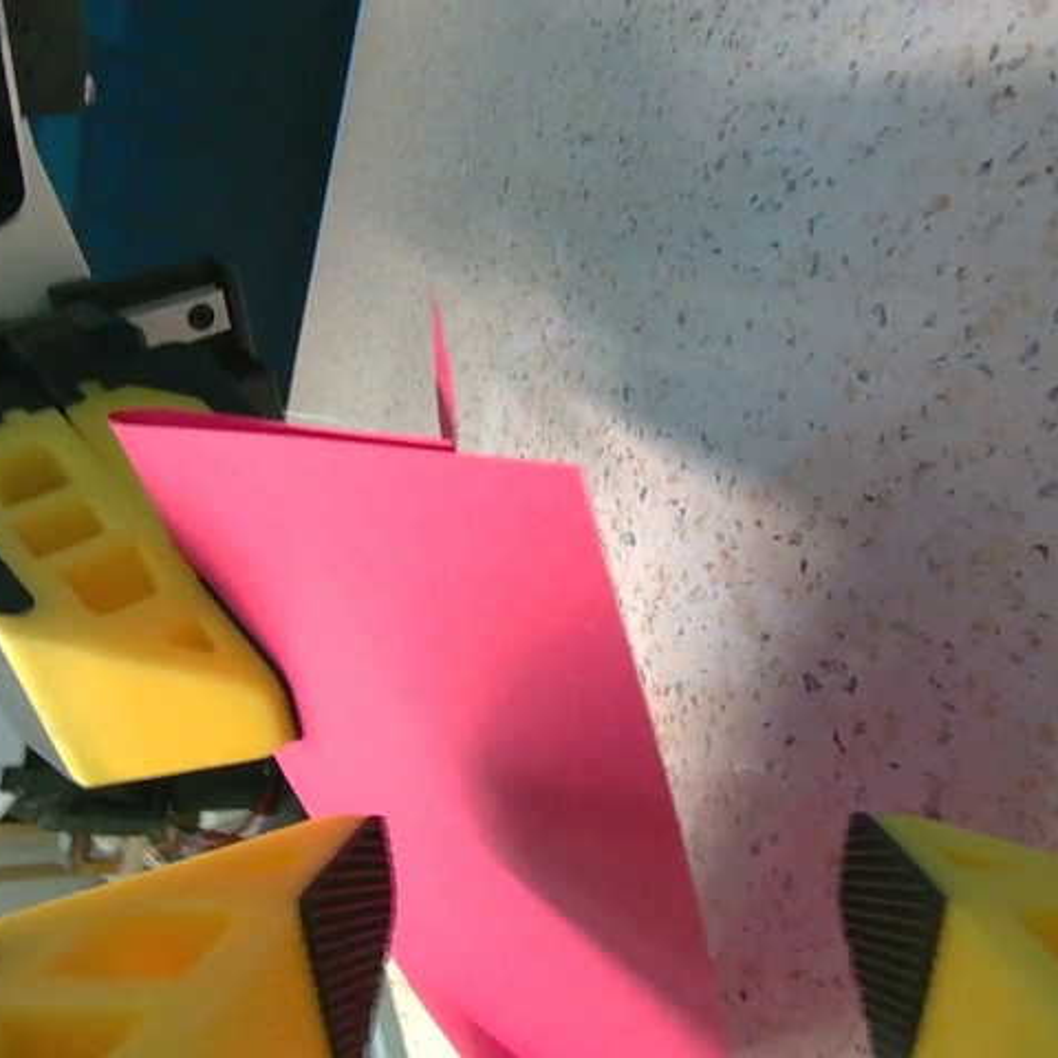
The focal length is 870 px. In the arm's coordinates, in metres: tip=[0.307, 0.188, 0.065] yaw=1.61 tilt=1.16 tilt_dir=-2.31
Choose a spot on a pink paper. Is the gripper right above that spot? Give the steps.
Pink paper: at (422, 583)
Spot straight below the gripper: (617, 858)
Error right in the image ≈ 0.001 m
Error up in the image ≈ 0.028 m
Image right, in the arm's axes = (cos(yaw), sin(yaw)) = (cos(1.61), sin(1.61)) = (-0.039, 0.999)
Image up, in the arm's axes = (-sin(yaw), cos(yaw)) = (-0.999, -0.039)
Move = error right × image right + error up × image up = 0.001 × (-0.039, 0.999) + 0.028 × (-0.999, -0.039) = (-0.028, 0.000) m
New position = tip + move = (0.307, 0.188) + (-0.028, 0.000) = (0.279, 0.188) m
Length of the move = √((-0.028)² + 0.000²) = 0.028 m
Lined up (within 0.02 m)? 0.028 ≥ 0.02, so no
